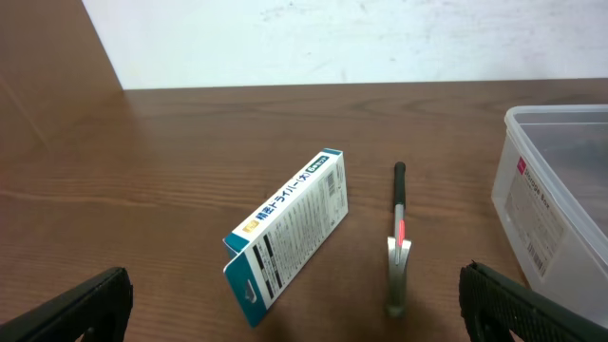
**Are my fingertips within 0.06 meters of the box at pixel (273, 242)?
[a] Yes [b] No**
b

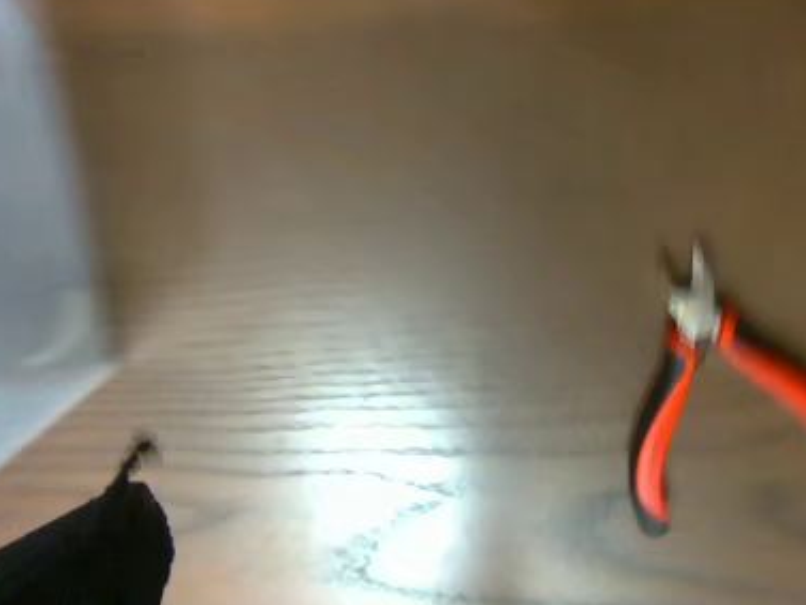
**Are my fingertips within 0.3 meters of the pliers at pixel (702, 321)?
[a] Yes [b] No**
a

